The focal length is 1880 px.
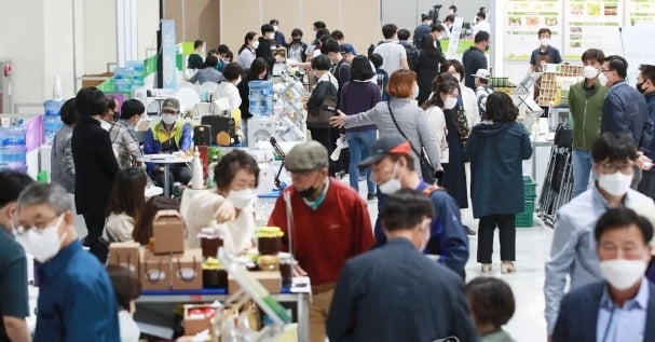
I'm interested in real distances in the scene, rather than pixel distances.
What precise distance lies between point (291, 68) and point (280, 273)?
17.5 meters

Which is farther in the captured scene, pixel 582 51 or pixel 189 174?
pixel 582 51

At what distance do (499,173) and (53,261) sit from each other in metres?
7.56

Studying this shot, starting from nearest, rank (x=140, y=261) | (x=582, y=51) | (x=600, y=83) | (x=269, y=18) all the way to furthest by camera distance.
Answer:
(x=140, y=261) → (x=600, y=83) → (x=582, y=51) → (x=269, y=18)

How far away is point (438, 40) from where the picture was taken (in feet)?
91.4

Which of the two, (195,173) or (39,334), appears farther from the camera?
(195,173)

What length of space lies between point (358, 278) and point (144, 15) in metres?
30.1

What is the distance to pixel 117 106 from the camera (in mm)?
14963

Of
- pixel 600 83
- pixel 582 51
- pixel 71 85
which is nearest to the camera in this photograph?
pixel 600 83

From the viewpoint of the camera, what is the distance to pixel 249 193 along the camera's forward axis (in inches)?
345

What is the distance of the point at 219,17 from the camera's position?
4090 centimetres

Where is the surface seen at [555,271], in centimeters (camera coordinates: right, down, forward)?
(88, 39, 722)

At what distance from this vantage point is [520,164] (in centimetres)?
1354

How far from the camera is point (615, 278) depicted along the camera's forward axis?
5588 millimetres

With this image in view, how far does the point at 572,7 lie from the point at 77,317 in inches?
926

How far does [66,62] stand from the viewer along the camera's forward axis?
2429cm

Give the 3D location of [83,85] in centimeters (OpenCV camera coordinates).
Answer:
(-288, -101, 2217)

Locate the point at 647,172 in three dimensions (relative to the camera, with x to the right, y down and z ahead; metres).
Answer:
(2.41, 0.01, 14.15)

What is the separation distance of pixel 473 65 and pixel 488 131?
1092cm

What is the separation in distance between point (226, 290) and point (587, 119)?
24.0 feet

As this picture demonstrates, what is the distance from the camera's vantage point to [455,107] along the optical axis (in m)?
14.9

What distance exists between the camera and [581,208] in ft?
23.5

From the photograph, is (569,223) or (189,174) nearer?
(569,223)
